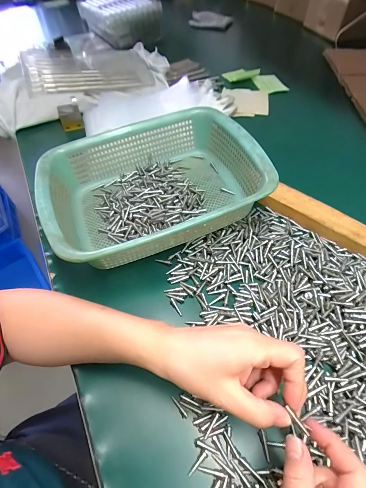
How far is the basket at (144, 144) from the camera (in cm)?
40.5
